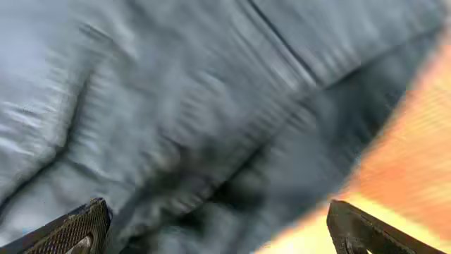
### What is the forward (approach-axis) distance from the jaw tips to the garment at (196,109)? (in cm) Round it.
7 centimeters

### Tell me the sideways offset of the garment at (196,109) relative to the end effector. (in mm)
left 18 millimeters

